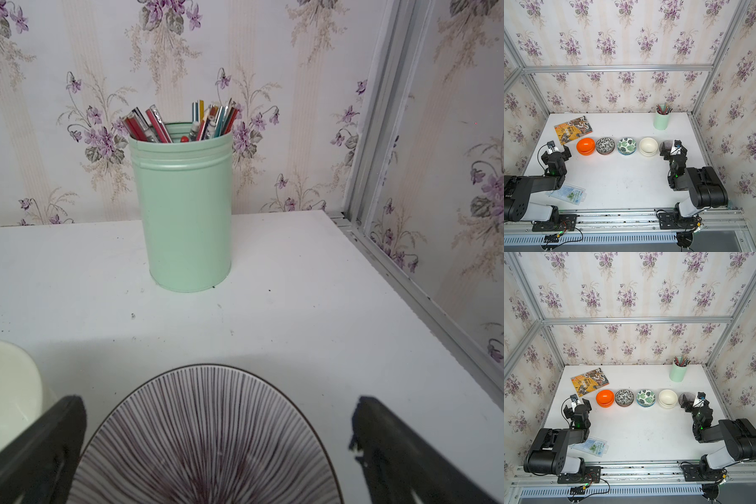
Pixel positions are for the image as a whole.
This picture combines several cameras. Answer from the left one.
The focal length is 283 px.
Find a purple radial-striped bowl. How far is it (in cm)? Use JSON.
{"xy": [209, 435], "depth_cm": 16.5}
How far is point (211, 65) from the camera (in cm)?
41.0
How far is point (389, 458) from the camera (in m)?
0.077
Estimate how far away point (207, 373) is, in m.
0.162
